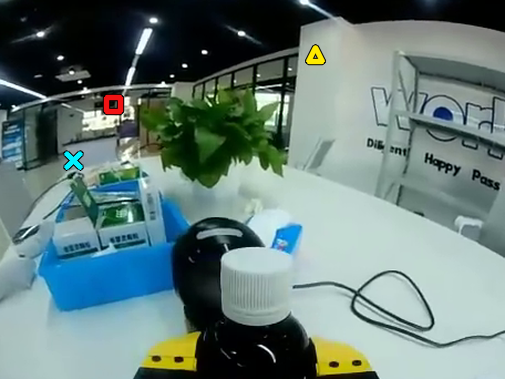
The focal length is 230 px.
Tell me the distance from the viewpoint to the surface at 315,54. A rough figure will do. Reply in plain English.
The surface at 315,54 is at a depth of 2.7 m.
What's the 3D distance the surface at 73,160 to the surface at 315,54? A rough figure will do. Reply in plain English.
The surface at 73,160 and the surface at 315,54 are 4.3 m apart.
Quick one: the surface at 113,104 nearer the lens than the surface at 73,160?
no
